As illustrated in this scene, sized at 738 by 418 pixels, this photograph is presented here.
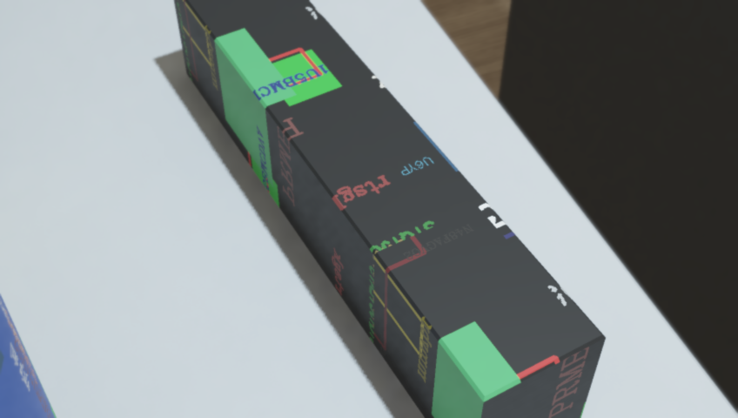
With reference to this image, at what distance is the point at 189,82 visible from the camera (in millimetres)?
381

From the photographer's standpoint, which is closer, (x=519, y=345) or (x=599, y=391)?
(x=519, y=345)

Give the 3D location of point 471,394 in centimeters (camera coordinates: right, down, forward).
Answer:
(2.5, 4.5, 24.5)

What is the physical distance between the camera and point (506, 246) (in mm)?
271

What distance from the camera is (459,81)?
1.252ft

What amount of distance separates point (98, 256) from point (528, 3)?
844 millimetres

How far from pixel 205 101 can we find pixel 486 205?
13.7 centimetres

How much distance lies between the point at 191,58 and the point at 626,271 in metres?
0.17

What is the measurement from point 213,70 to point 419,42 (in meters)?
0.09

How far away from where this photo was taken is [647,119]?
944mm

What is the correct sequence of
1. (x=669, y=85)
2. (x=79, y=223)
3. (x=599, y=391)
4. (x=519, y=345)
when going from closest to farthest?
1. (x=519, y=345)
2. (x=599, y=391)
3. (x=79, y=223)
4. (x=669, y=85)

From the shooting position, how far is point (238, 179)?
34.7cm

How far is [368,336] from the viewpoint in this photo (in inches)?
11.93

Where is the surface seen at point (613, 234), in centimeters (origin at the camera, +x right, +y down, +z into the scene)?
(26.0, 2.7, 107.2)

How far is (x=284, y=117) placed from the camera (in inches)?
11.99

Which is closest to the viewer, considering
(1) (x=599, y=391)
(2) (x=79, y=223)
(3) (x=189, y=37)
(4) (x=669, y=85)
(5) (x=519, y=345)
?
(5) (x=519, y=345)

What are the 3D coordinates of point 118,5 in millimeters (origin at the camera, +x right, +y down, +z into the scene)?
(-103, -83, 413)

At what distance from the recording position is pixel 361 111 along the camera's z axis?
30.6cm

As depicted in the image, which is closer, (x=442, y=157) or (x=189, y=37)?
(x=442, y=157)

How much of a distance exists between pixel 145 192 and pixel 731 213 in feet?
2.14

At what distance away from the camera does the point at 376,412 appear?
287 millimetres
